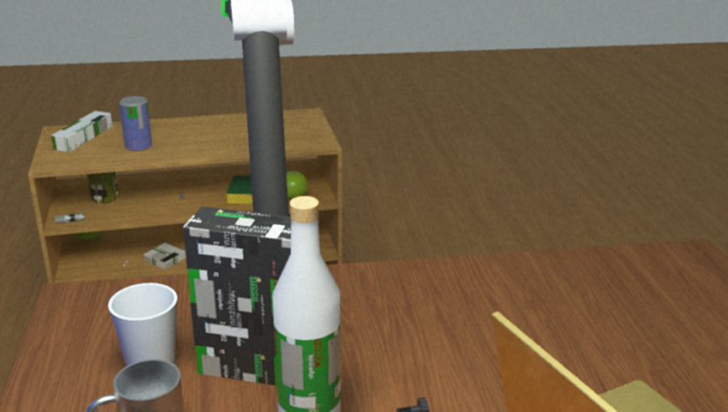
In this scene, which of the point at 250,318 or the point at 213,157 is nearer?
the point at 250,318

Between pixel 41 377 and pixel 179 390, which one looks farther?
pixel 41 377

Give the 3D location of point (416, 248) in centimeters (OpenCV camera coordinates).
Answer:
(20.2, 16.2, 319.3)

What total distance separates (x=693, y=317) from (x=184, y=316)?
752 millimetres

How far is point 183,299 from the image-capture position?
126.8 centimetres

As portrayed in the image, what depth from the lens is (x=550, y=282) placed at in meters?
1.320

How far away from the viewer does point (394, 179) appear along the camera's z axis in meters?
3.746

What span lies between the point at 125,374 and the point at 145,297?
0.448 feet

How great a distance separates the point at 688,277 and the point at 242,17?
0.812 metres

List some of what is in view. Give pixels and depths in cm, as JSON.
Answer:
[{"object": "cup", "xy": [145, 330], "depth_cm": 103.4}]

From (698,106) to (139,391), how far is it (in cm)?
427.7

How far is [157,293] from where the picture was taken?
109.8 centimetres

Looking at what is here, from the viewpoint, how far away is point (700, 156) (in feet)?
13.173

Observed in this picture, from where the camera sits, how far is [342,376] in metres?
1.106

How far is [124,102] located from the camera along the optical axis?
2.002 metres

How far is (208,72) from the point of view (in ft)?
16.755

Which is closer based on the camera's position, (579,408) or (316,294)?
(579,408)

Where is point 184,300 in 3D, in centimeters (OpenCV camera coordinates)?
(-27.2, 14.3, 126.4)
